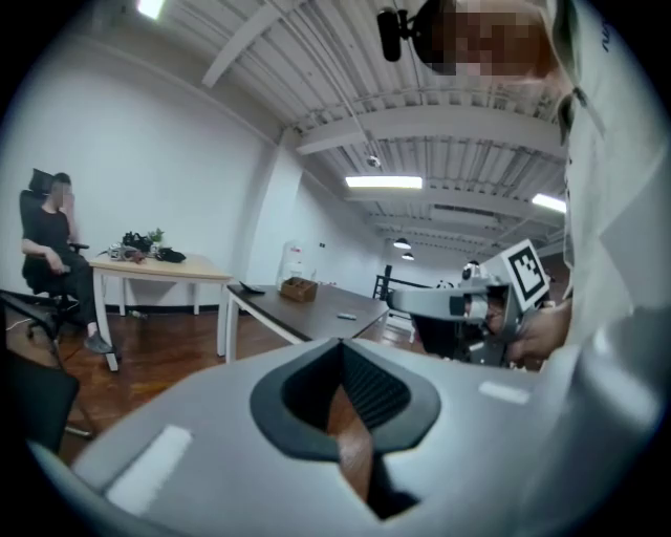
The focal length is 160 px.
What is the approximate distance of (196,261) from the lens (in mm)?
1210

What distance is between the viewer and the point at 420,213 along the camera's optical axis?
4.089m

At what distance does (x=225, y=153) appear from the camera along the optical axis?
1450mm

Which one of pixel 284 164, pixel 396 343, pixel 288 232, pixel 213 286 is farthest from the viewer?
pixel 288 232

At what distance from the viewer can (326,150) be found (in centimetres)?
246.6

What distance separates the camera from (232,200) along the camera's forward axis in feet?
5.658

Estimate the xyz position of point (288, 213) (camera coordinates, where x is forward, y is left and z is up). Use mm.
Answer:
(2335, 774, 821)

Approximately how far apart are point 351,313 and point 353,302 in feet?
0.925

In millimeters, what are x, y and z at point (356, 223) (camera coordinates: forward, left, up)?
(4733, -558, 1294)

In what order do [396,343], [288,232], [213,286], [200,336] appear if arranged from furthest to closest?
1. [288,232]
2. [396,343]
3. [213,286]
4. [200,336]

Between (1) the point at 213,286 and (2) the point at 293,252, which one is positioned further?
(2) the point at 293,252

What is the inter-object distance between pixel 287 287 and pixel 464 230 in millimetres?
4915

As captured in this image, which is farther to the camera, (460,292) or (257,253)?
(257,253)

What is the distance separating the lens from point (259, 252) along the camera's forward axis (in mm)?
2035

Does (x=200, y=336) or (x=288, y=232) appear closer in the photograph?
(x=200, y=336)

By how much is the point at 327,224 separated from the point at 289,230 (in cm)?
111.9

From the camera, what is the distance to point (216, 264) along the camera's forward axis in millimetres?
1735

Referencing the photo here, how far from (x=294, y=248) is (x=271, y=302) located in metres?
1.908

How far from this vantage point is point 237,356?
3.970 feet

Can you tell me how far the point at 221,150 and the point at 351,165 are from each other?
223.4 centimetres

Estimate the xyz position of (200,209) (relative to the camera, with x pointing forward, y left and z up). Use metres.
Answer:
(1.423, 1.579, 0.653)

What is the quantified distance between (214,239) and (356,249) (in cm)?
395.9

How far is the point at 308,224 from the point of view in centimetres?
302.1
